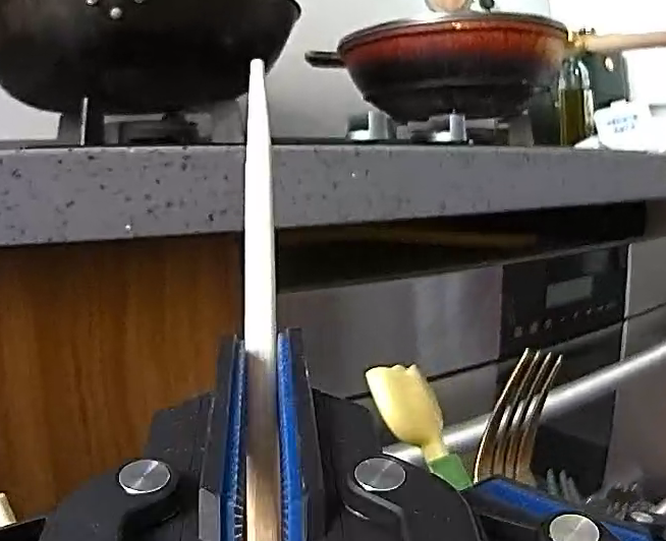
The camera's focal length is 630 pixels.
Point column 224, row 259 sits 34.3 centimeters from the camera.
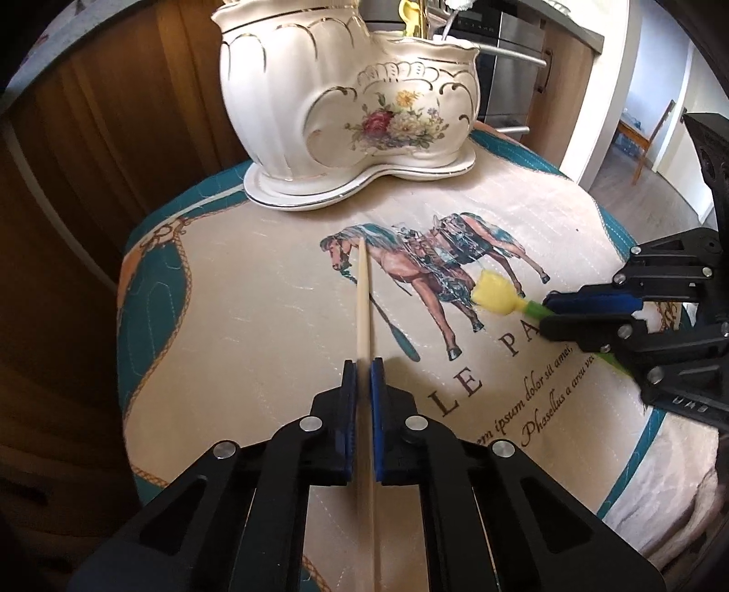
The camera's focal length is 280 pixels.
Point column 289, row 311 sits 14.7 centimeters from the camera.
